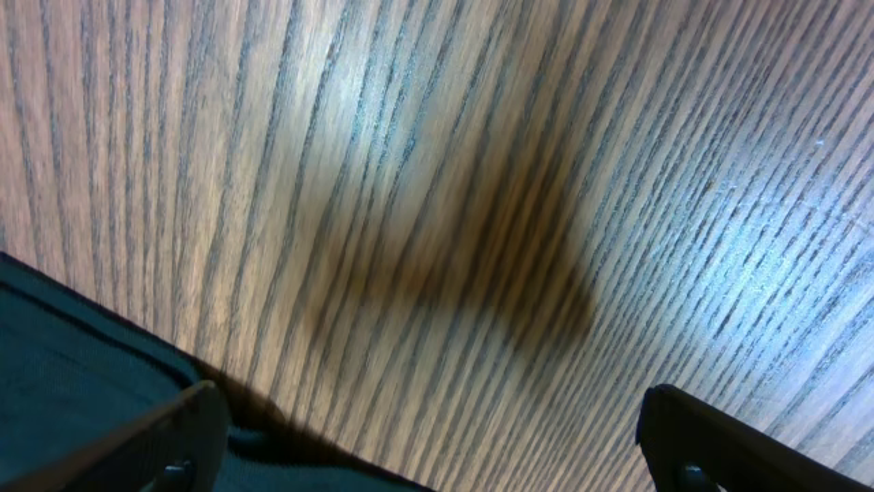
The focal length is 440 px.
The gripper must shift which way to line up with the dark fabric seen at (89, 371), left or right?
Left.
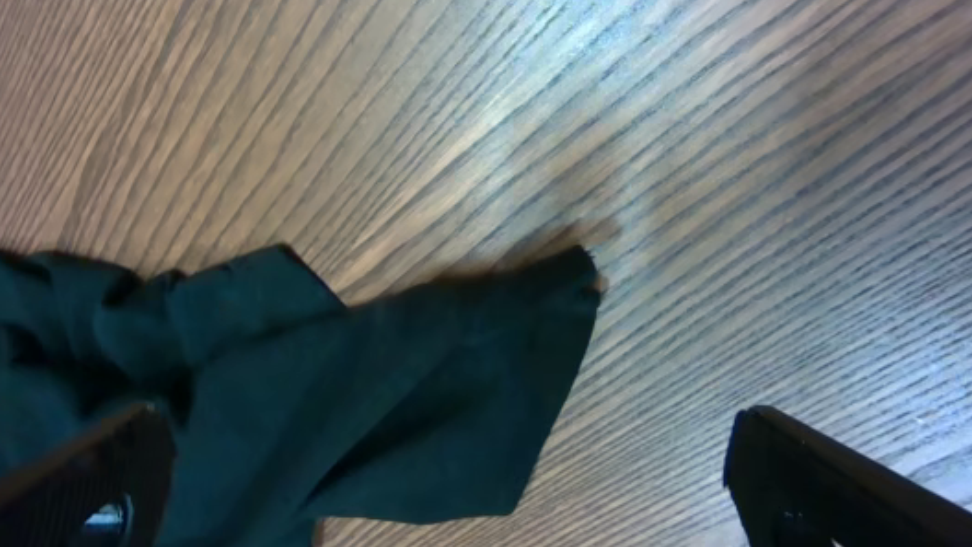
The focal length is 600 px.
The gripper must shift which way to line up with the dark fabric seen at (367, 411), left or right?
Left.
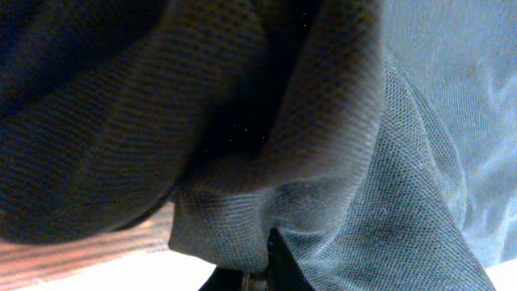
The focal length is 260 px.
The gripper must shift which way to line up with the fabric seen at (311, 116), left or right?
Right.
